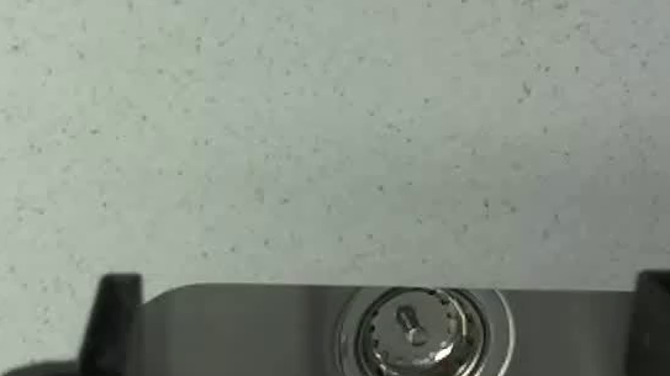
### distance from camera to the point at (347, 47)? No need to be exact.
377mm.

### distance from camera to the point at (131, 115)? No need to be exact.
370mm.

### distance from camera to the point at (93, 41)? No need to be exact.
359mm.

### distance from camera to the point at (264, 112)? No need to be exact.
379mm.

